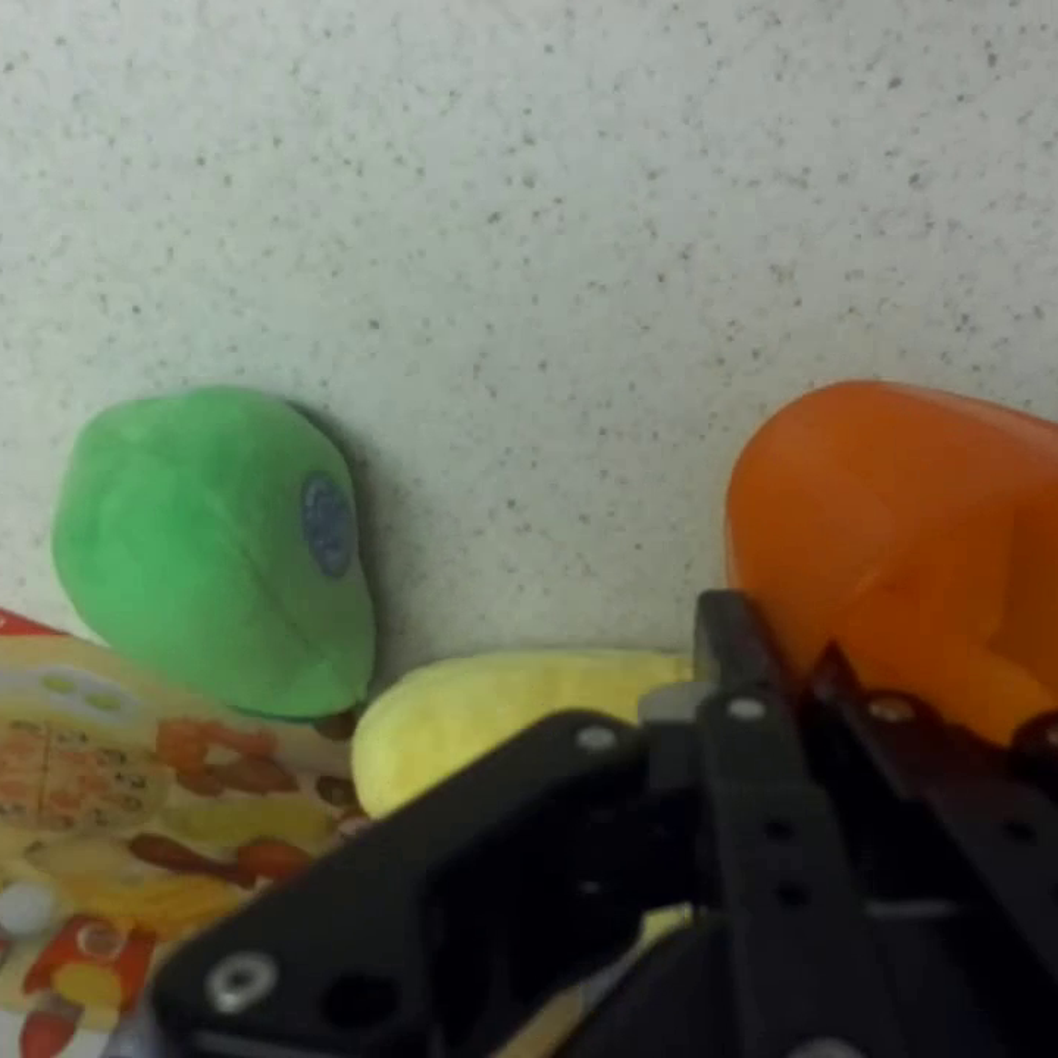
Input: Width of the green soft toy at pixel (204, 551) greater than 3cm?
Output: yes
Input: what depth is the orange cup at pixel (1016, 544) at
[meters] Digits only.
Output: 0.165
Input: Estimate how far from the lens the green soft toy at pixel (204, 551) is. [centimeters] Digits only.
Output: 20.9
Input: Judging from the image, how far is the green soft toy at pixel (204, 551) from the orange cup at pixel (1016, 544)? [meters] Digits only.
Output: 0.145
